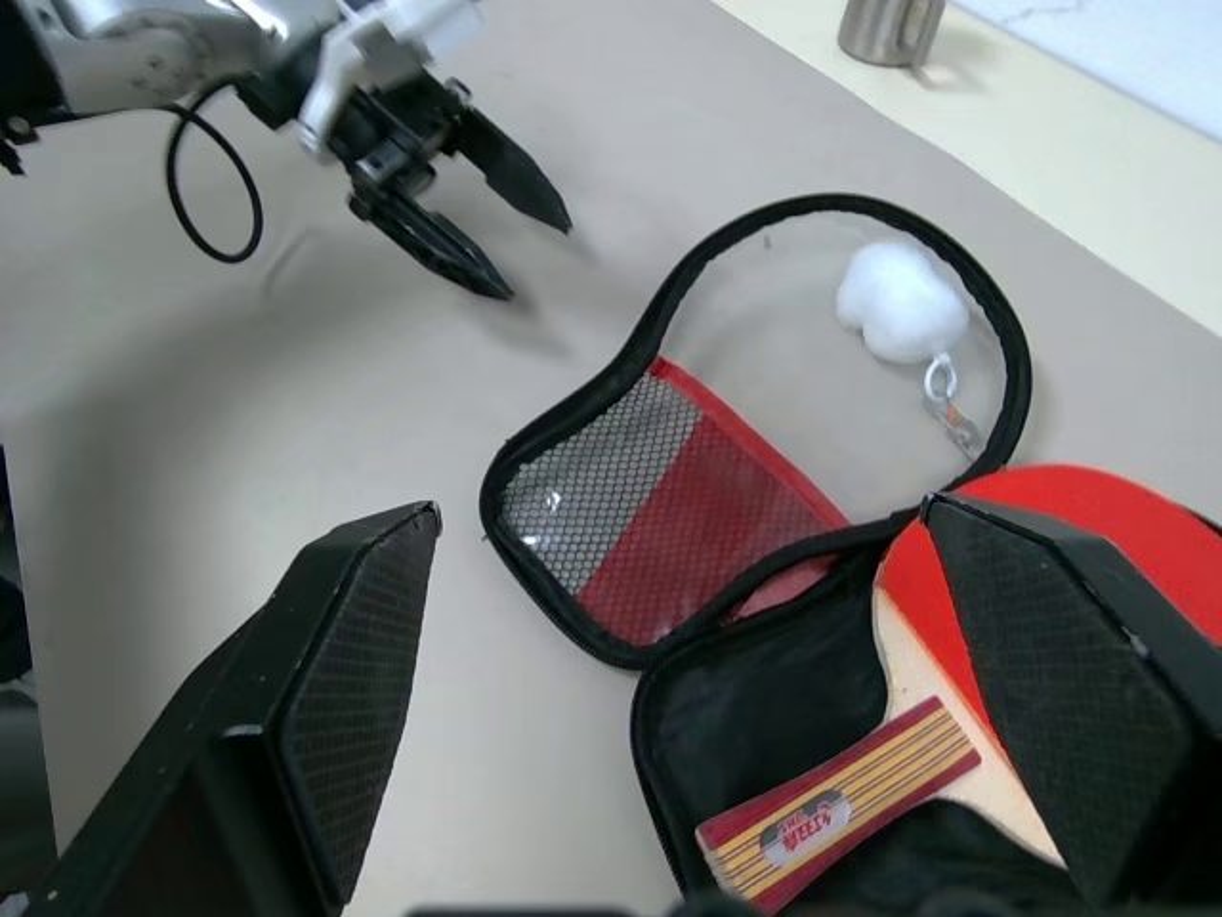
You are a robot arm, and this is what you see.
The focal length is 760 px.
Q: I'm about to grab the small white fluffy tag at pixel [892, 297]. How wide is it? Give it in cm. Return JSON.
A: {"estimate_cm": 6.5}
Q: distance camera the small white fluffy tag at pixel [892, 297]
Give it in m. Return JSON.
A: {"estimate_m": 0.361}
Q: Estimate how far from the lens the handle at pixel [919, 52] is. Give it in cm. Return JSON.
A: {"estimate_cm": 55.3}
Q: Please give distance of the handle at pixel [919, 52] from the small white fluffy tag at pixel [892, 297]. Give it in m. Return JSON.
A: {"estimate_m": 0.309}
